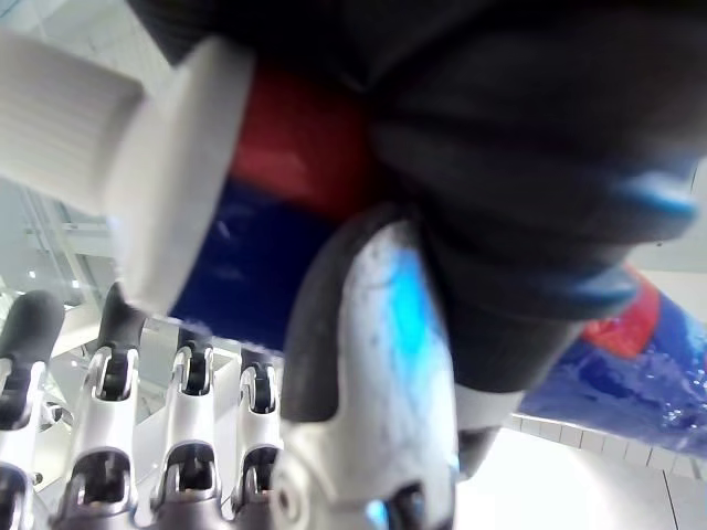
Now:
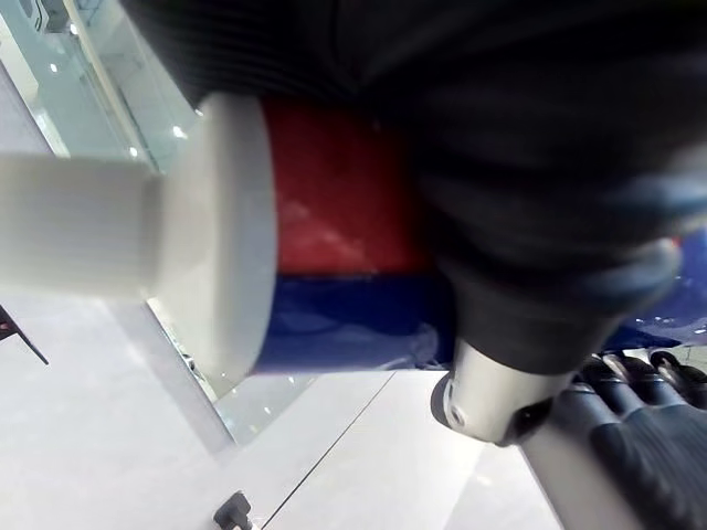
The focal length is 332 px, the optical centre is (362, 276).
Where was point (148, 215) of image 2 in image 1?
moved
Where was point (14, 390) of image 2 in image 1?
out of view
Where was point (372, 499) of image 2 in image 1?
out of view
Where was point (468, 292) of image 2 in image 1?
on the gripper
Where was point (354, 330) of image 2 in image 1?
moved
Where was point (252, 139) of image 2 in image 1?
moved
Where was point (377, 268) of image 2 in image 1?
moved
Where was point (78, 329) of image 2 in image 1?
out of view
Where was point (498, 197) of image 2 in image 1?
on the gripper
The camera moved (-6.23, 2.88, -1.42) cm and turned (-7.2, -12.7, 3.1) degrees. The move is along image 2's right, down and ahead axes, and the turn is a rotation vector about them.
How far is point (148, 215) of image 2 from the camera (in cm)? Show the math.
Match in image 1: it moved, so can't triangulate
Estimated depth ~ 5.9 cm
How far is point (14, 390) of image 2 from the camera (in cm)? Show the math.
Match in image 1: out of view, so can't triangulate
Estimated depth ~ 36.3 cm
